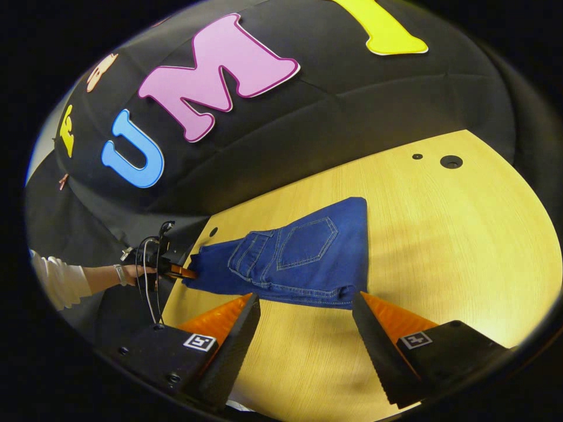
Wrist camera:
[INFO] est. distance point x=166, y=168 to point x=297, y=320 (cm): 67.0
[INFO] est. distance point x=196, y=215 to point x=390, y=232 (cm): 87.3
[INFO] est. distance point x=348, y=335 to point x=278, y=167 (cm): 51.5
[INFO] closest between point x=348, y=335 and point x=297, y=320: point x=348, y=335
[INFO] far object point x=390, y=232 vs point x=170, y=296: point x=170, y=296
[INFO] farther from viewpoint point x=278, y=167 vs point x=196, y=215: point x=196, y=215
